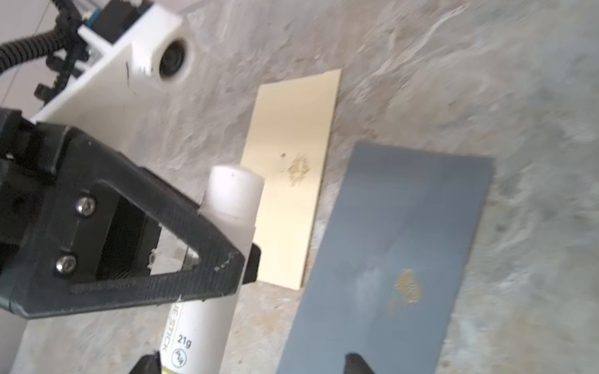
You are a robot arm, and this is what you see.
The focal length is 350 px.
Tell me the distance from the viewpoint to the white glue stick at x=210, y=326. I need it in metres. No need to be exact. 0.12 m.
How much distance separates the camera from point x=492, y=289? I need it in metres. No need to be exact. 0.26 m from the camera.
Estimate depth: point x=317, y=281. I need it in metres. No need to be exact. I'd say 0.32 m.
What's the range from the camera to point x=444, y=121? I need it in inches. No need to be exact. I'd estimate 12 in.
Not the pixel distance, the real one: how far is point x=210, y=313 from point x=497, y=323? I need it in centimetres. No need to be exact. They're about 20 cm apart.
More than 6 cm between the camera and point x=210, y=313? Yes
